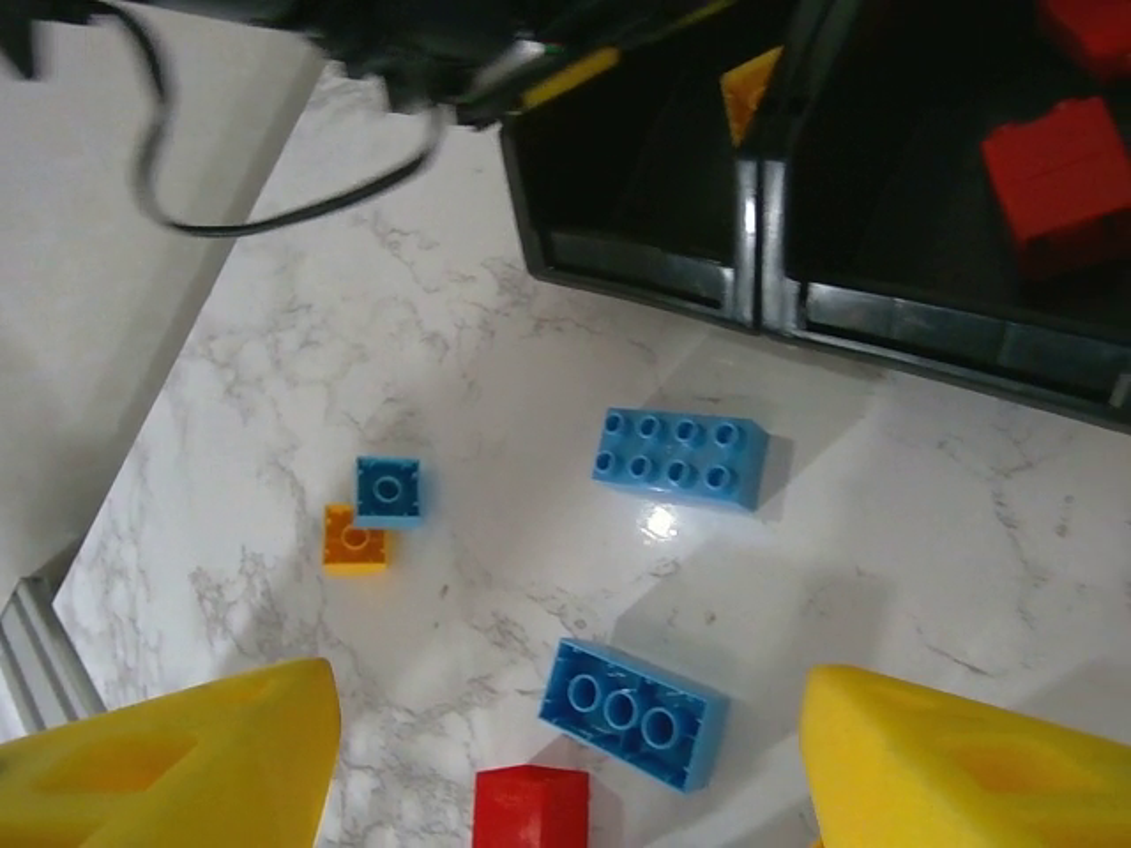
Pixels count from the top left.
the long blue brick at column 683, row 458 - width (millimeters) ... 32
approx. length of the long blue brick at column 683, row 458 (millimeters) ... 67
depth reading for the white marbled counter at column 953, row 530 (millimeters) ... 225
